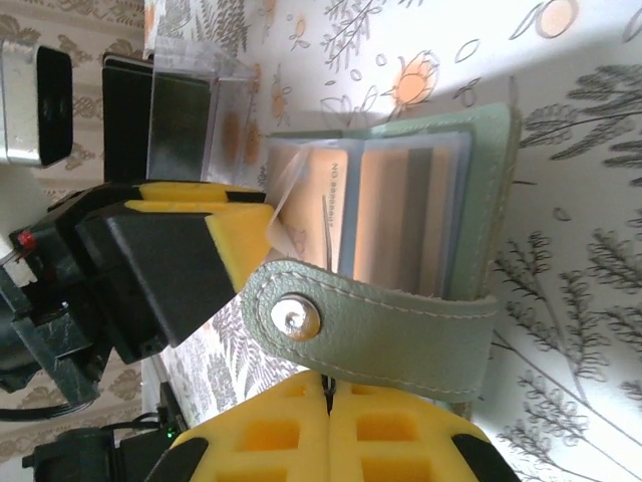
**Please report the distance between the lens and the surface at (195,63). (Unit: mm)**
~229 mm

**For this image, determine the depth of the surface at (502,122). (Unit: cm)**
~8.7 cm

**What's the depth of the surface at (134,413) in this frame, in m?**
~0.752 m

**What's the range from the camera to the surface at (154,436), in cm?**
~44.1 cm

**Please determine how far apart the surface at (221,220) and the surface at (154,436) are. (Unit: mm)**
~400 mm

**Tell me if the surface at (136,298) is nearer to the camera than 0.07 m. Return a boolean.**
False

